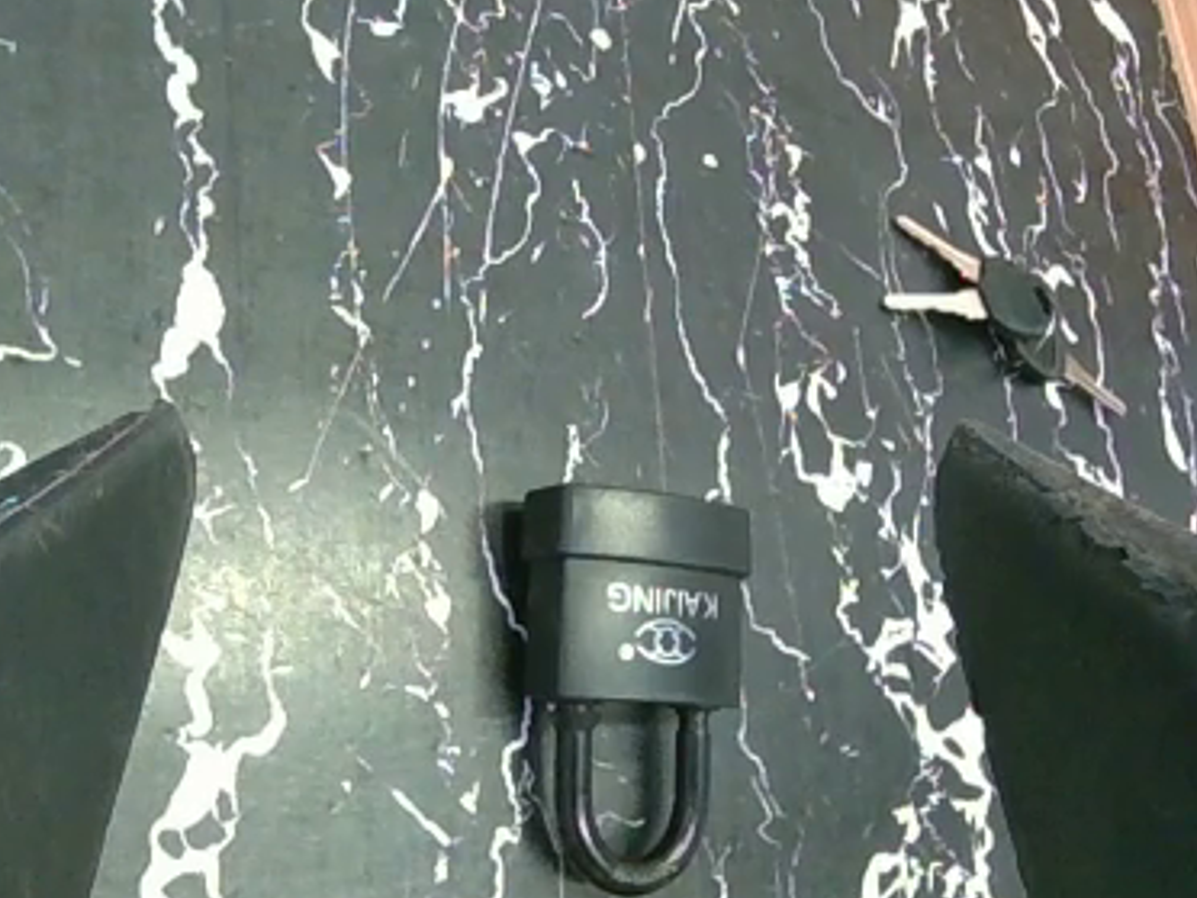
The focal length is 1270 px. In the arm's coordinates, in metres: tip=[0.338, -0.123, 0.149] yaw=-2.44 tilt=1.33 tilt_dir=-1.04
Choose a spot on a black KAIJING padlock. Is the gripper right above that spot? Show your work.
Black KAIJING padlock: pixel (638, 574)
Where the gripper would land: (176, 605)
Error right in the image ≈ 0.095 m
Error up in the image ≈ 0.012 m
Image right, in the arm's axes = (cos(yaw), sin(yaw)) = (cos(-2.44), sin(-2.44)) = (-0.764, -0.645)
Image up, in the arm's axes = (-sin(yaw), cos(yaw)) = (0.645, -0.764)
Move = error right × image right + error up × image up = 0.095 × (-0.764, -0.645) + 0.012 × (0.645, -0.764) = (-0.065, -0.070) m
Goal = tip + move = (0.338, -0.123) + (-0.065, -0.070) = (0.273, -0.193) m
Length of the move = √((-0.065)² + (-0.070)²) = 0.096 m
Lined up (within 0.02 m)? 0.096 ≥ 0.02, so no
